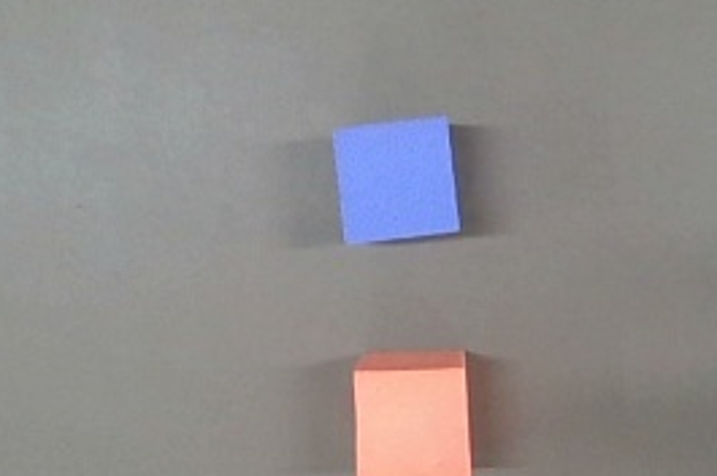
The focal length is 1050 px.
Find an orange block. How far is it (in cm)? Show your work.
Pixel: (409, 396)
Edge pixels: (358, 419), (466, 416)
Size in the image = √((466 − 358)² + (419 − 416)²) = 108 px
Actual size ≈ 5.7 cm
Depth = focal length × actual size ÷ size in the image = 1050 × 5.7 ÷ 108 = 55.4 cm
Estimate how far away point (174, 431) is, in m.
0.618
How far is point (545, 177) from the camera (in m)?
0.603
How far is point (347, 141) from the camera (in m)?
0.545
